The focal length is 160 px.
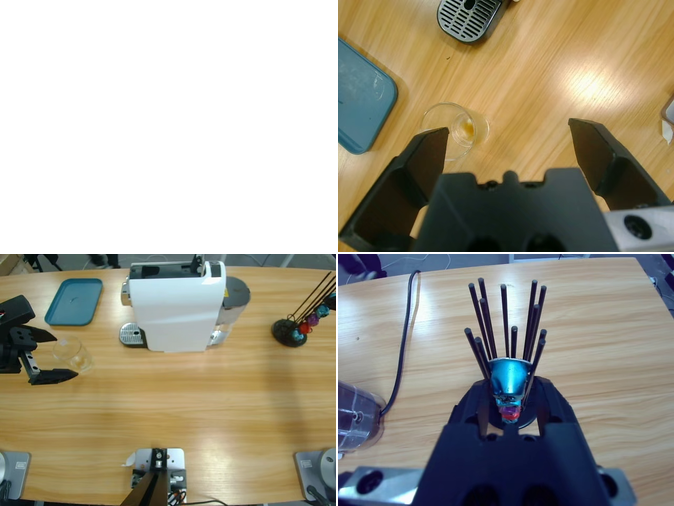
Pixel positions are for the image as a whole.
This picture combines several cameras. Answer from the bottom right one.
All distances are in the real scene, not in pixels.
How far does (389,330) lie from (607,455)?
47.6 centimetres

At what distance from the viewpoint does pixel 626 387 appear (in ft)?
0.930

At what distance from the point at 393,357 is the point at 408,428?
14.8 cm

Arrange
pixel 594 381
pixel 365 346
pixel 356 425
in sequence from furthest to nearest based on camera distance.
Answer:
pixel 365 346 → pixel 594 381 → pixel 356 425

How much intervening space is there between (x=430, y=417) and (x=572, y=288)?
1.347 feet

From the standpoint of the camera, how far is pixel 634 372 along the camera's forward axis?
292 millimetres

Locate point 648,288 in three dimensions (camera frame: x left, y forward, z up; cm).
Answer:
(-33.6, 36.5, 24.0)

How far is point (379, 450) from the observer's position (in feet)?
0.811

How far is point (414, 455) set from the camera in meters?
0.245

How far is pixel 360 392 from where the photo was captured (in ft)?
0.756

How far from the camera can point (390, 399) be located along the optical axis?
0.886 feet

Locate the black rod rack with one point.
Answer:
(506, 322)

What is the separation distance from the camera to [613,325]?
1.076ft

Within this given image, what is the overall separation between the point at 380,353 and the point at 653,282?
2108 millimetres

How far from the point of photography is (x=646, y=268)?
4.852 feet

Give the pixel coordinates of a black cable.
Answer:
(405, 330)

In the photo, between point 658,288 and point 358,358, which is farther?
point 658,288

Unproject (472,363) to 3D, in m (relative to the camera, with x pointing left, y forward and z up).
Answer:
(0.074, 0.300, 0.047)

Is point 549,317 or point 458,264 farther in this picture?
point 458,264

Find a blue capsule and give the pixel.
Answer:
[510,376]
